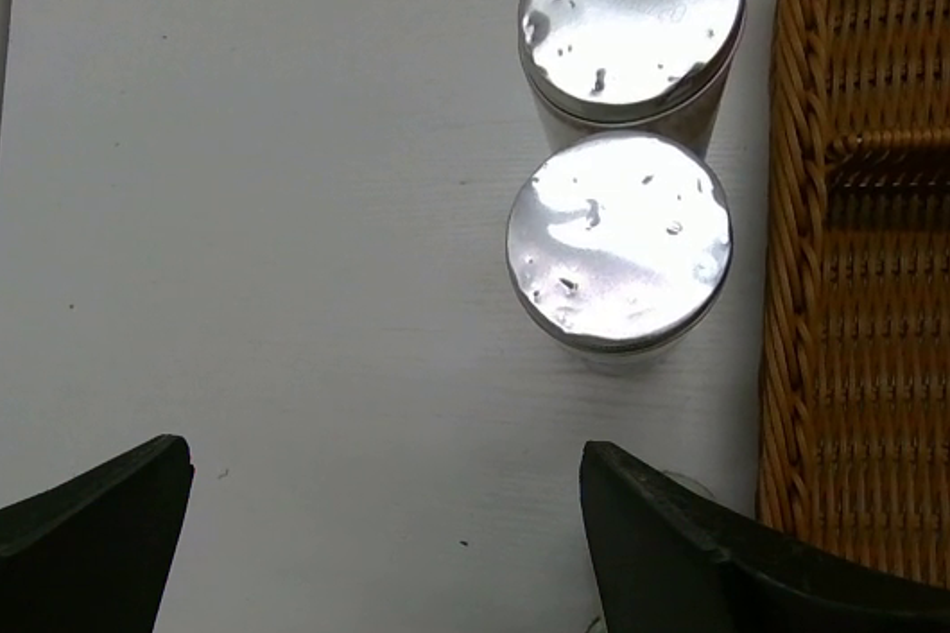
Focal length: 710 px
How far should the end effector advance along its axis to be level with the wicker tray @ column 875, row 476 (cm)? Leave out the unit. 6.8
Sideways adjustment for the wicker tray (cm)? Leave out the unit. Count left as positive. -19.6
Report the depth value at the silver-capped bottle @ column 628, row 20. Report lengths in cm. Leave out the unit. 18.3
